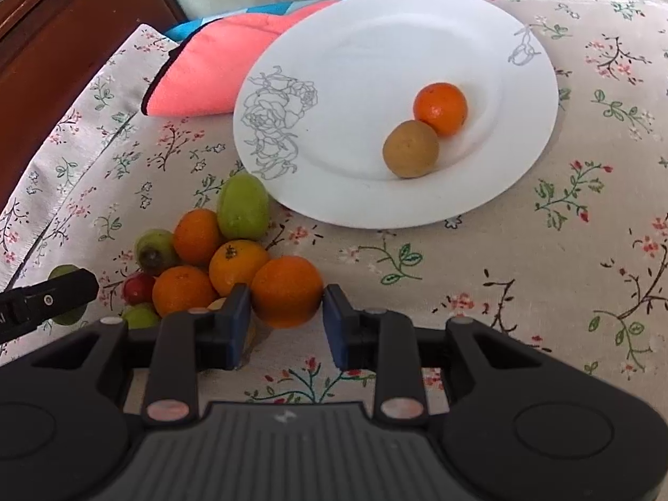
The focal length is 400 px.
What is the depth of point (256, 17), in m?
0.353
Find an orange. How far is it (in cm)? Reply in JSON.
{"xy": [287, 290], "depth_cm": 13.5}
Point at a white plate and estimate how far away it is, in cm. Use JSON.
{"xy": [370, 54], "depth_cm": 26.2}
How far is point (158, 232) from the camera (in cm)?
21.7
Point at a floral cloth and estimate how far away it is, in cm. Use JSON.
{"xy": [611, 215], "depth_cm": 14.5}
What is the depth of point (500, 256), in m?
0.160
